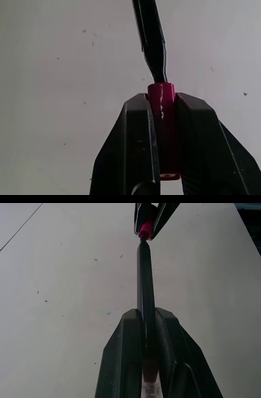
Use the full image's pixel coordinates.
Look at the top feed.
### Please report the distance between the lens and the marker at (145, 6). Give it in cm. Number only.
10.1

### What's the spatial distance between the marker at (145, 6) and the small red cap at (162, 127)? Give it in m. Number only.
0.046

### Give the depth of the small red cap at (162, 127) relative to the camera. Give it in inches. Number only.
3.5

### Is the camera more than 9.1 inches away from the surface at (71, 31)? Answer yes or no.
no

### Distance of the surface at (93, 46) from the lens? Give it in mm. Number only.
176

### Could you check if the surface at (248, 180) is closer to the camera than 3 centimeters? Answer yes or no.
no

